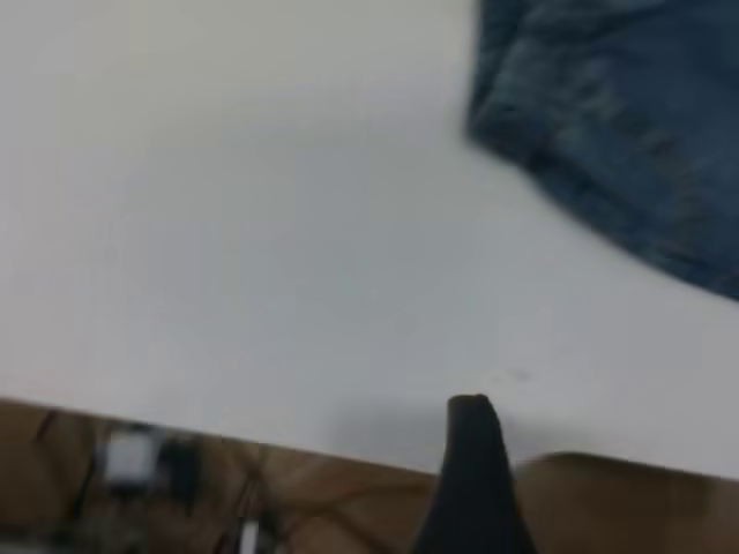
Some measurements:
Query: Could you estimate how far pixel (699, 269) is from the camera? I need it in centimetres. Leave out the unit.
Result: 38.1
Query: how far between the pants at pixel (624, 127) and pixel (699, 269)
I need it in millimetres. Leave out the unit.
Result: 86
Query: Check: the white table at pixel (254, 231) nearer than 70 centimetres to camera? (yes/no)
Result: Yes
